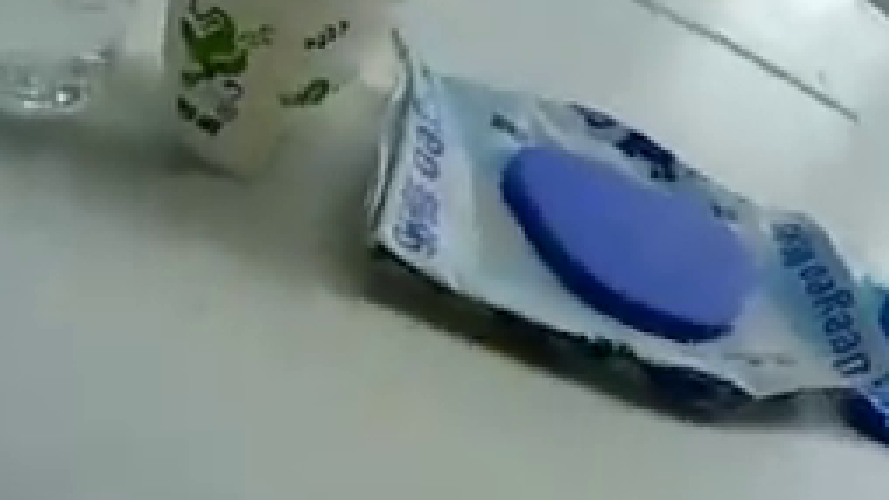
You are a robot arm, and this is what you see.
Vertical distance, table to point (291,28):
2.3 inches
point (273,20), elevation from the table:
2.3 inches
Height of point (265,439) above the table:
0.0 inches
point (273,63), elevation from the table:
1.8 inches
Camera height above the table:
6.1 inches
